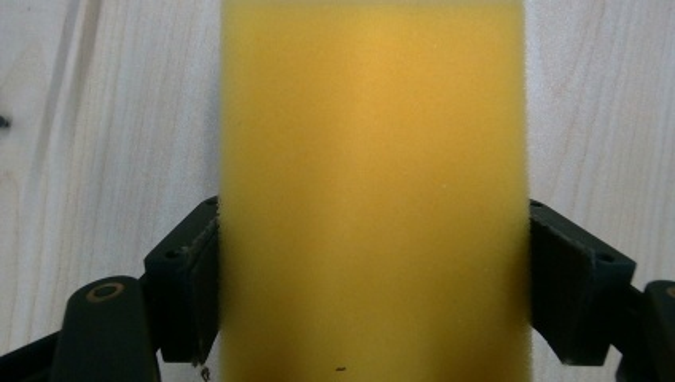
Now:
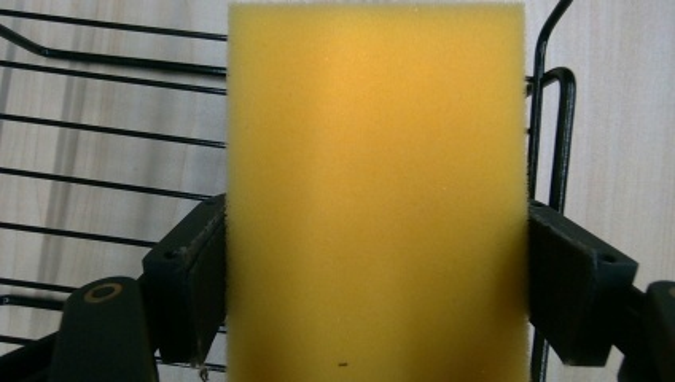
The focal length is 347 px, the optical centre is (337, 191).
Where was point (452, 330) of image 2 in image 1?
moved
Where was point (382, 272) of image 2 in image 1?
moved
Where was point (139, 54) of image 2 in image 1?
out of view
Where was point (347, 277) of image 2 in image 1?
moved
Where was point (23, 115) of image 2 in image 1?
out of view
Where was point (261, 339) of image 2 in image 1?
moved
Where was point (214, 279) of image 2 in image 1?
on the gripper
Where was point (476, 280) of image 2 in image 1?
moved
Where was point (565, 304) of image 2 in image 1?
on the gripper
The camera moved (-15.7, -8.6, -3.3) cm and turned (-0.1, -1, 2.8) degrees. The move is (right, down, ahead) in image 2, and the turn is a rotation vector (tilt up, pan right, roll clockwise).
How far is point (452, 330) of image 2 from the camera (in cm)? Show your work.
Same point in image 1: it moved, so can't triangulate
Depth ~ 7.2 cm
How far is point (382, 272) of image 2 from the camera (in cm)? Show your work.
Same point in image 1: it moved, so can't triangulate
Depth ~ 7.0 cm
